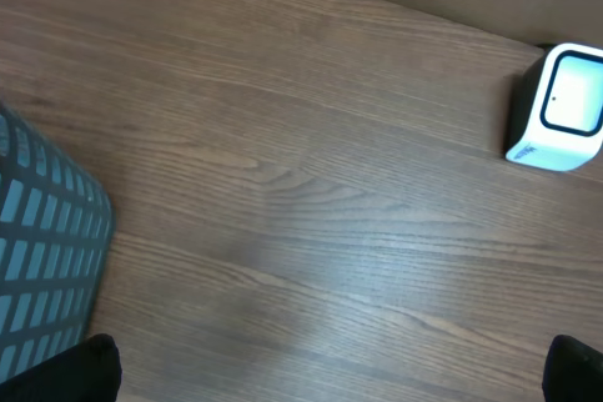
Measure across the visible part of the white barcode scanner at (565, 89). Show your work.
Physical size ~ 13.8 cm
Opposite edges: (546, 168), (577, 45)
Apparent size = sqrt((577 - 546)**2 + (168 - 45)**2) = 127 px
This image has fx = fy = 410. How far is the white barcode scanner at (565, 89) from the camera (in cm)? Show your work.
Depth = focal length * physical size / apparent size = 410 * 13.8 / 127 = 44.6 cm
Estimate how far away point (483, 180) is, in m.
0.497
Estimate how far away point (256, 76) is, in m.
0.493
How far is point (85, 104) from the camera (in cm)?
47.1
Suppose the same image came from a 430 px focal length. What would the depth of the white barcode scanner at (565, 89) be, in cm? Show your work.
Depth = focal length * physical size / apparent size = 430 * 13.8 / 127 = 46.7 cm
